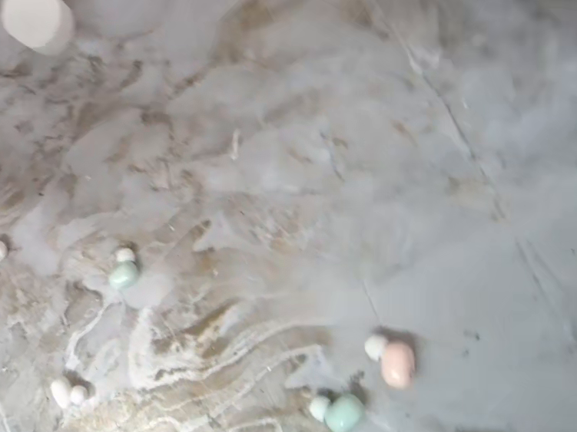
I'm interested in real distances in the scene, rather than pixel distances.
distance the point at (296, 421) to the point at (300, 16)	22.5 cm
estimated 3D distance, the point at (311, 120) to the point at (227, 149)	5.2 cm
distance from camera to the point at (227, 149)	33.5 cm
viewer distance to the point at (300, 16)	33.2 cm
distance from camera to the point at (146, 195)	34.4 cm
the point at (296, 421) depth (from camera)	31.5 cm
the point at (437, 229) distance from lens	31.0 cm
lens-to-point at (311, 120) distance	32.6 cm
